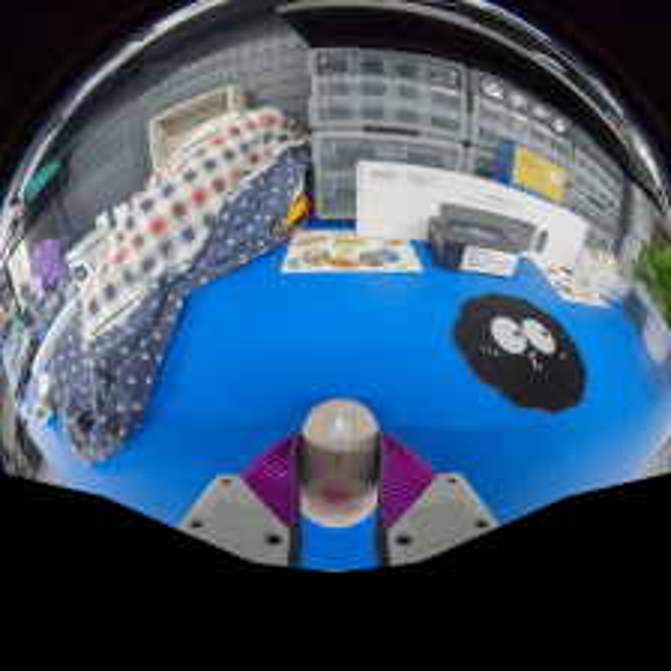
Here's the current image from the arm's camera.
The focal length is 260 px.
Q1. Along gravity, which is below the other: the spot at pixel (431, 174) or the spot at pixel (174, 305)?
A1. The spot at pixel (174, 305)

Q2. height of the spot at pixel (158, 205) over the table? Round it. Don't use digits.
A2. Fifteen centimetres

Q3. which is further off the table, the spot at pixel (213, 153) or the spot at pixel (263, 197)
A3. The spot at pixel (213, 153)

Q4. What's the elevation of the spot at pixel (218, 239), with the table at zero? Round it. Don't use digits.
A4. Six centimetres

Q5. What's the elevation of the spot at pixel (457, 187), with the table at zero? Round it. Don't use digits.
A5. Twelve centimetres

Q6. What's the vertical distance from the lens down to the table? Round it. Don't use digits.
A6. Twenty-one centimetres

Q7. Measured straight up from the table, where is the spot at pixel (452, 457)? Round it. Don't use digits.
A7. Zero centimetres

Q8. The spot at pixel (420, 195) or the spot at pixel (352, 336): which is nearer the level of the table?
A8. The spot at pixel (352, 336)

